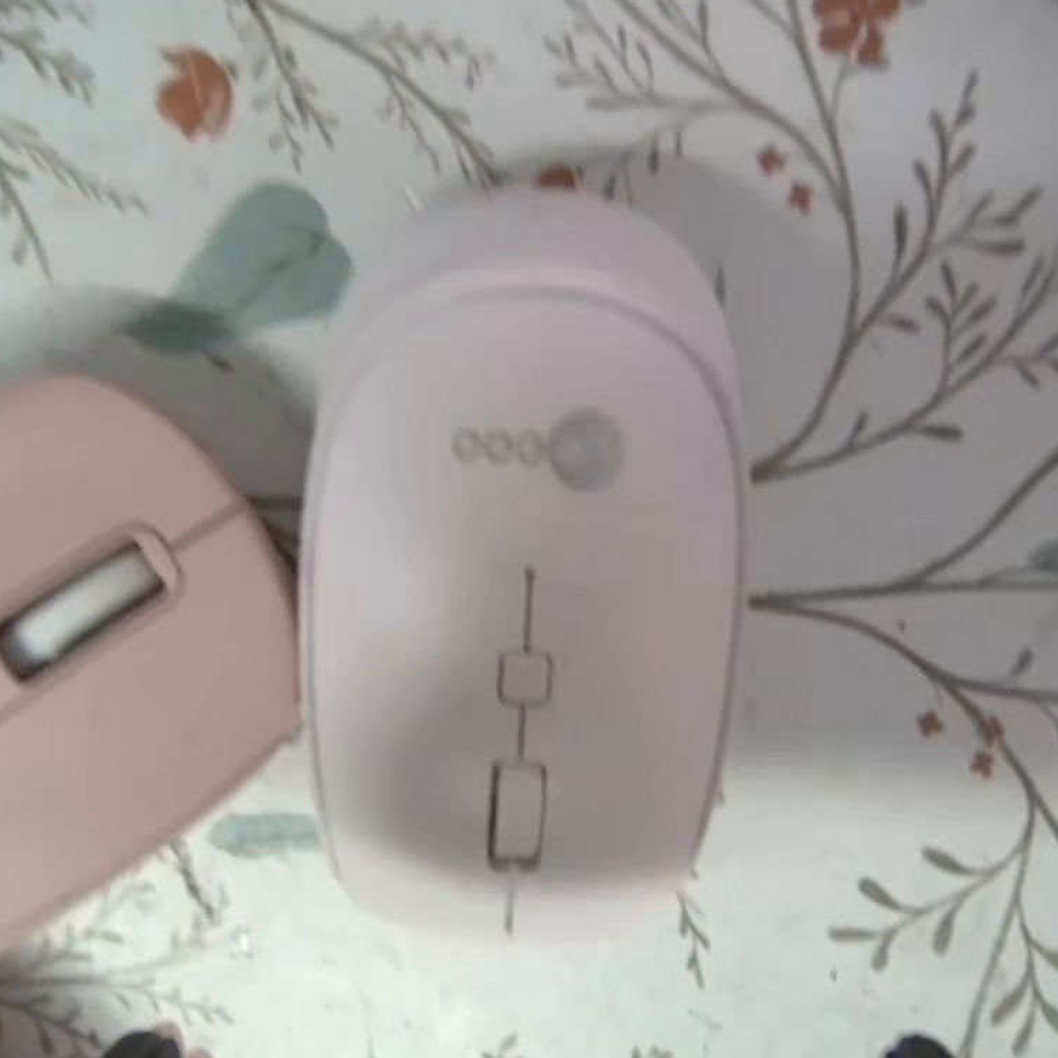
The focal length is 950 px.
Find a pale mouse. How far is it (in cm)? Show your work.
Position in the image: (523, 562)
Edge pixels: (301, 561), (742, 567)
Apparent size = √((742 - 301)² + (567 - 561)²) = 441 px
Real size ≈ 5.7 cm
Depth = focal length × real size / apparent size = 950 × 5.7 / 441 = 12.3 cm
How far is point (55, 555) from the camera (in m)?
0.116
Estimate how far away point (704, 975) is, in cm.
15.4
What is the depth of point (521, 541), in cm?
11.7
